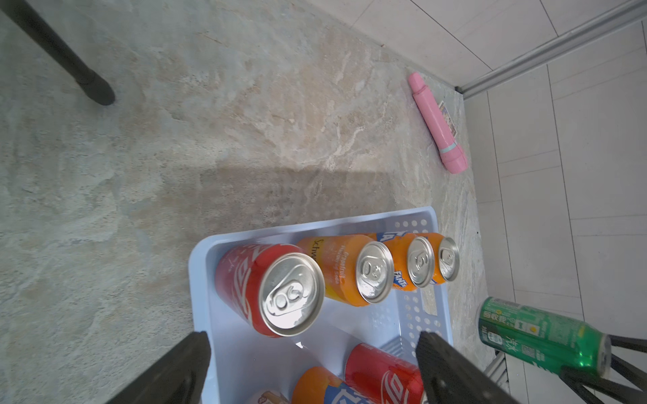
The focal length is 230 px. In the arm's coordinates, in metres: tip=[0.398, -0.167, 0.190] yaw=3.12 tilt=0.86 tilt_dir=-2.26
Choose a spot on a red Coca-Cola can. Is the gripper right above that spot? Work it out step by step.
Red Coca-Cola can: at (265, 290)
Where the gripper would land: (258, 310)
Offset right in the image: about 0.004 m
Offset up in the image: about 0.011 m
Image right, in the arm's axes = (cos(yaw), sin(yaw)) = (cos(3.12), sin(3.12)) = (-1.000, 0.022)
Image up, in the arm's axes = (-sin(yaw), cos(yaw)) = (-0.022, -1.000)
Move = offset right * image right + offset up * image up = 0.004 * (-1.000, 0.022) + 0.011 * (-0.022, -1.000) = (-0.004, -0.011) m
Goal = tip + move = (0.398, -0.167) + (-0.004, -0.011) = (0.394, -0.178) m
Distance to move = sqrt((-0.004)^2 + (-0.011)^2) = 0.012 m
Lined up (within 0.02 m)? 0.012 < 0.02, so yes
